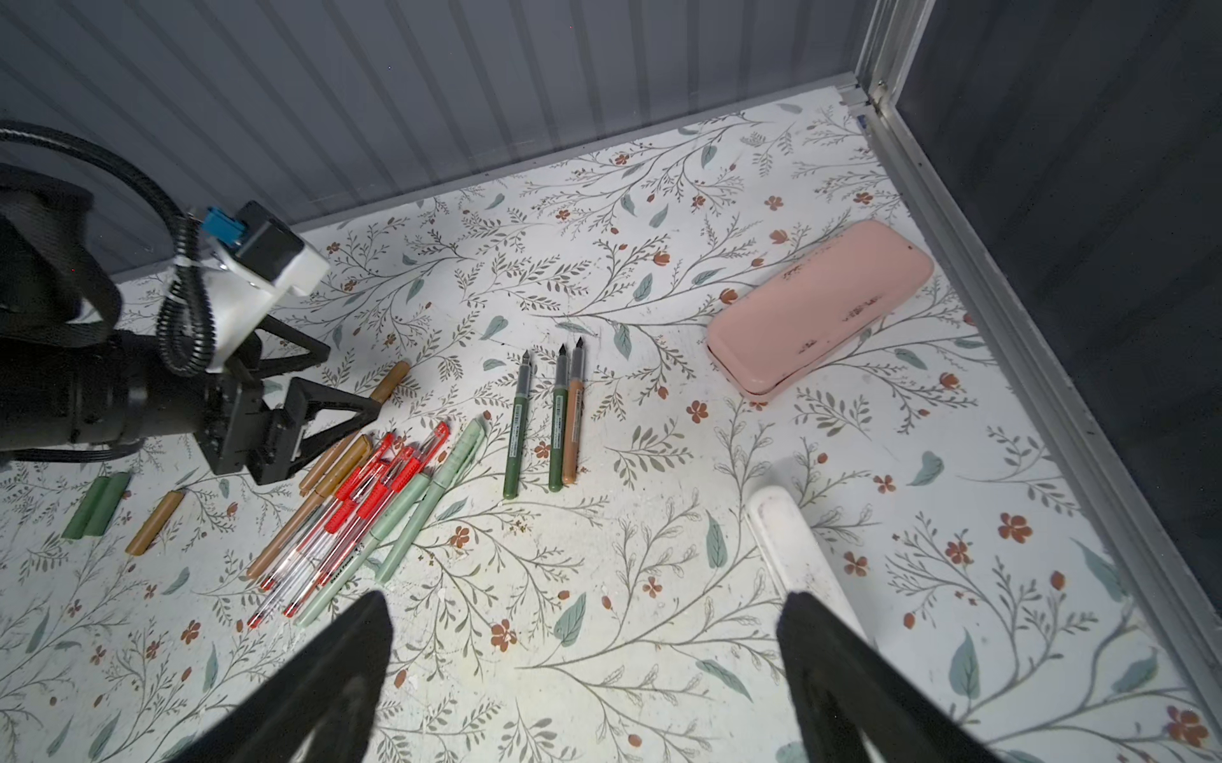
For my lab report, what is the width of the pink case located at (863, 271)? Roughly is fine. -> Around 7 centimeters
